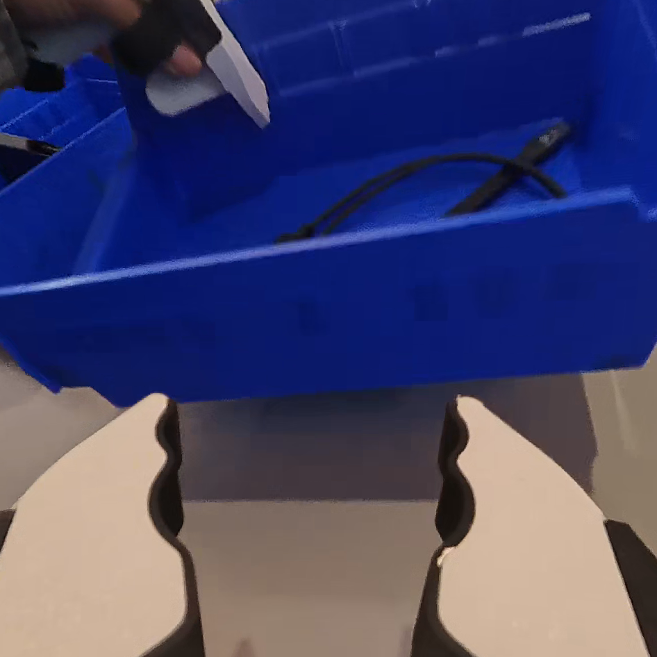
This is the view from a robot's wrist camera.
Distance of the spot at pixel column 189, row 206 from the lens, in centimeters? The depth is 42 cm.
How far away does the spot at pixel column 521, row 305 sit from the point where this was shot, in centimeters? The camera is 20 cm from the spot at pixel column 521, row 305.
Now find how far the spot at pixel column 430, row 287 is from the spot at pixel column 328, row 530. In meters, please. approx 0.15 m
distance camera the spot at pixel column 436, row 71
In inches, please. Depth: 14 in.
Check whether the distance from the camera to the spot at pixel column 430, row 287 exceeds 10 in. nope
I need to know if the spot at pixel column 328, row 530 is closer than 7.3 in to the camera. nope
